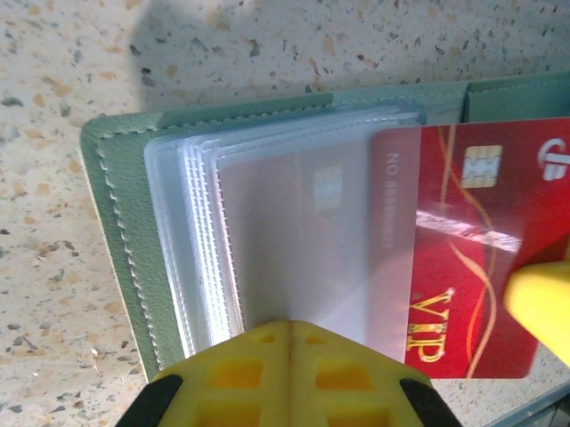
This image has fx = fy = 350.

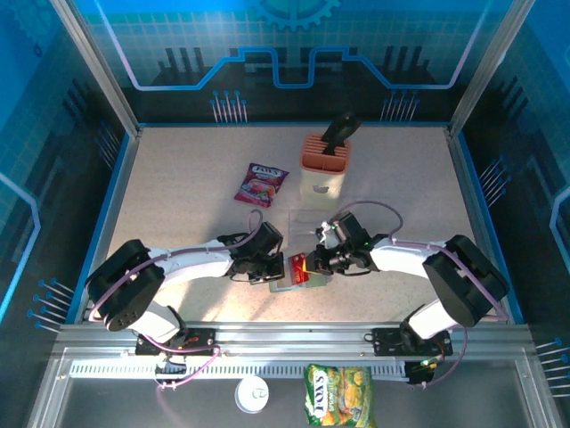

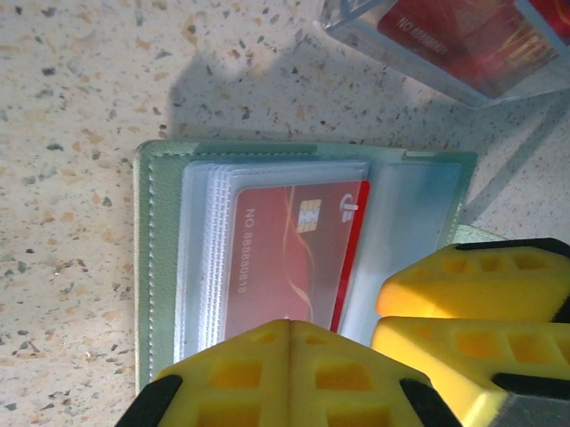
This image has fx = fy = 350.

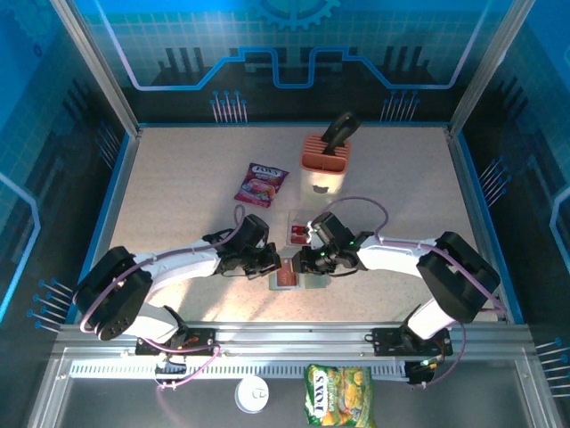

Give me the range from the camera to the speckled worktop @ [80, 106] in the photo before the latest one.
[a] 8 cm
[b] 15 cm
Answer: [a] 8 cm
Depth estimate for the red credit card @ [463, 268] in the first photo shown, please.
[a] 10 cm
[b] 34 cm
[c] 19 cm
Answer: [a] 10 cm
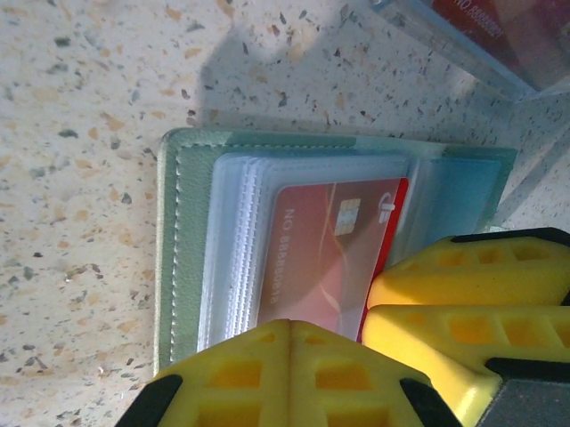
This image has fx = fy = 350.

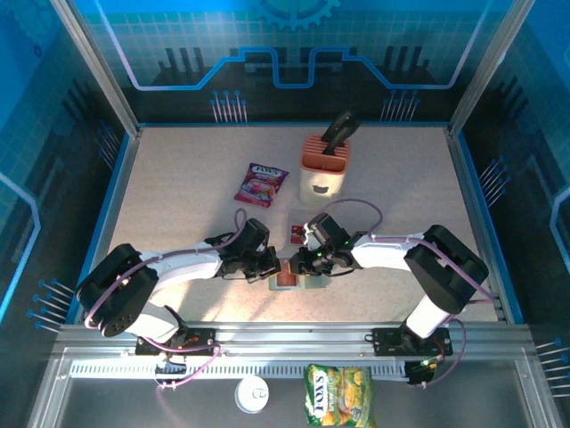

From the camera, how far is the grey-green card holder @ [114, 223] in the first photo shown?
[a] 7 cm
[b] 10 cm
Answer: [a] 7 cm
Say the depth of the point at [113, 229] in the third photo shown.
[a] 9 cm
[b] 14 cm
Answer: [a] 9 cm
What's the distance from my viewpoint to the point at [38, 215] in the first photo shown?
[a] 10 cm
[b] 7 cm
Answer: [b] 7 cm
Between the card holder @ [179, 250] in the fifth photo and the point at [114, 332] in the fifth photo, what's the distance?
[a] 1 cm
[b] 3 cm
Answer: [b] 3 cm
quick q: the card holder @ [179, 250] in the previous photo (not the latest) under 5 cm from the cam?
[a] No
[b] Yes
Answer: [a] No
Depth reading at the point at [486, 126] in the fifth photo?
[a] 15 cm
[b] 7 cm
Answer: [a] 15 cm
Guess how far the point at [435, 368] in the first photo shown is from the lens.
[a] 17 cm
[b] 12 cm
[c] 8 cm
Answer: [b] 12 cm
